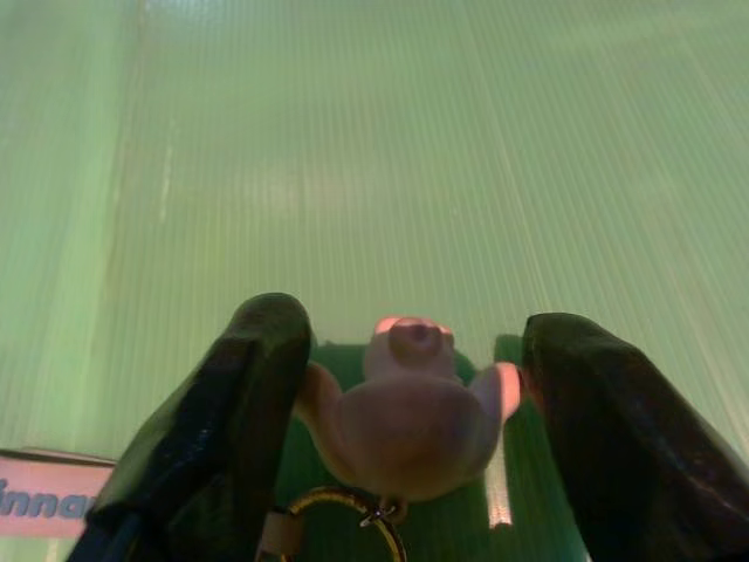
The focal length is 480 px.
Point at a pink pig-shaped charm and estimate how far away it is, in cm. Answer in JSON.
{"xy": [404, 423], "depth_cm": 8.9}
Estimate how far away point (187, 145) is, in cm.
14.7
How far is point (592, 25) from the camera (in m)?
0.162
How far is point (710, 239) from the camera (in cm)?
12.5
